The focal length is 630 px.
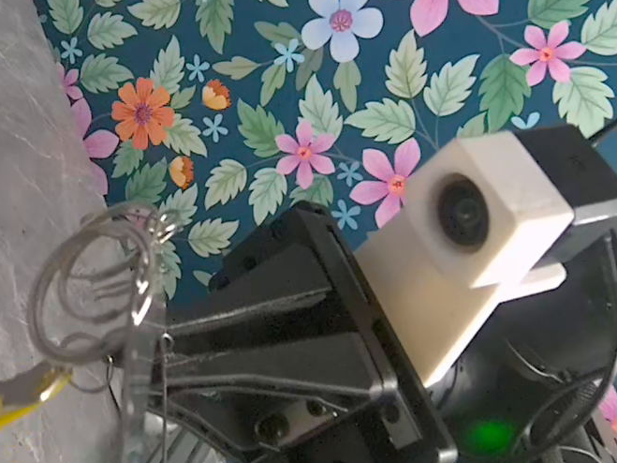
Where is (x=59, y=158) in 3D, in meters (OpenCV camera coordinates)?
(-0.290, -0.079, 0.684)

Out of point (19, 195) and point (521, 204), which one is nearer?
point (521, 204)

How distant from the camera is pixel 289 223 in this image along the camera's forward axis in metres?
0.250

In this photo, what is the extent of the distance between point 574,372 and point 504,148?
0.138 meters

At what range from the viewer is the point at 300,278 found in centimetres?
23.0

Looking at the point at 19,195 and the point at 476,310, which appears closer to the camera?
the point at 476,310

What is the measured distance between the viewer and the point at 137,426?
103 millimetres

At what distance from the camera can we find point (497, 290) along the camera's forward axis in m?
0.206

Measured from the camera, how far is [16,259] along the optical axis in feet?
1.805

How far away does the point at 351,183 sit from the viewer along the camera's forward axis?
2.611 feet

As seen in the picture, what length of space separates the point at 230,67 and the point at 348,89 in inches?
5.71

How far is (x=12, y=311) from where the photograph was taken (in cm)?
52.2

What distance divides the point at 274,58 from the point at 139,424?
715 millimetres

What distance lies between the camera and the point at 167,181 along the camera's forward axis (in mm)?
821

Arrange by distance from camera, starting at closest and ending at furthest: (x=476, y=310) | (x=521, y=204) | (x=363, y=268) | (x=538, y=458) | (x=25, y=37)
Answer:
(x=521, y=204)
(x=476, y=310)
(x=363, y=268)
(x=538, y=458)
(x=25, y=37)

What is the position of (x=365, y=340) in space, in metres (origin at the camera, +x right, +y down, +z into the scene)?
(0.016, 0.034, 0.225)

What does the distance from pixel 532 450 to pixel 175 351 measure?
197 mm
